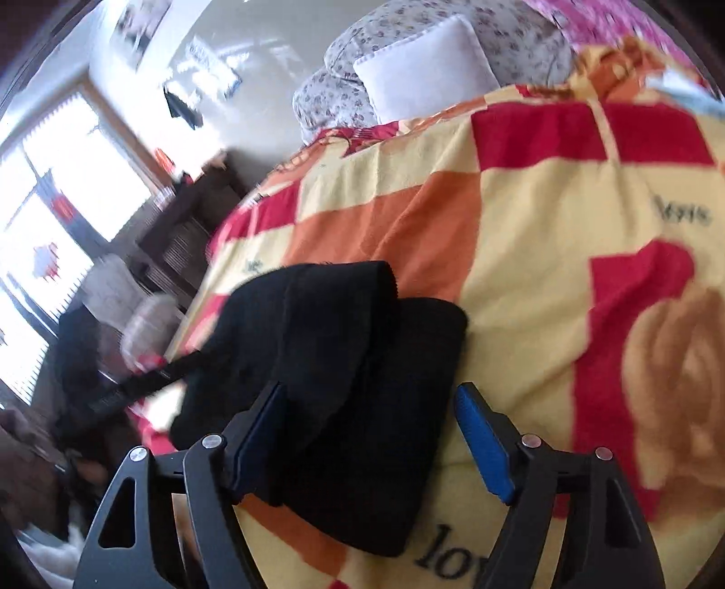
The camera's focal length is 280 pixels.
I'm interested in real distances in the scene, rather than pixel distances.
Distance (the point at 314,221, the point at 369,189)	8 cm
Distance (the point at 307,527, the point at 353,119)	102 cm
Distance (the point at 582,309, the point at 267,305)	19 cm
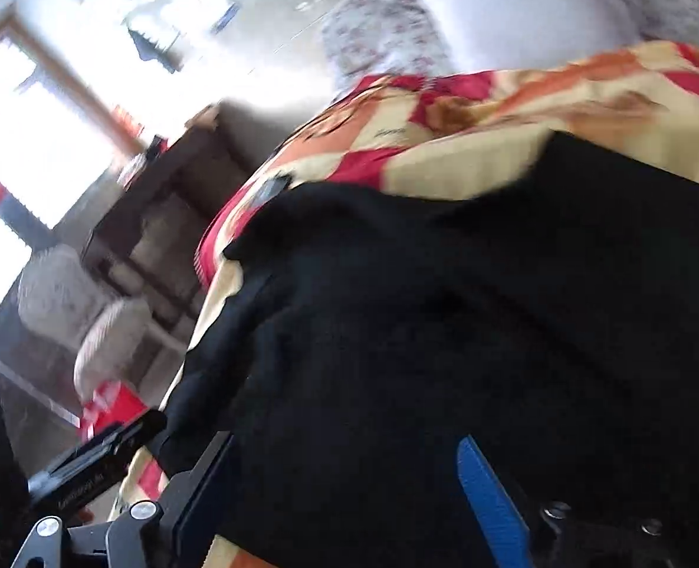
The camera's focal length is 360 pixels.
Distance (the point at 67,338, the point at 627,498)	221 cm
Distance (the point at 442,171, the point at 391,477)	18 cm
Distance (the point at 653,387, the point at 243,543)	21 cm
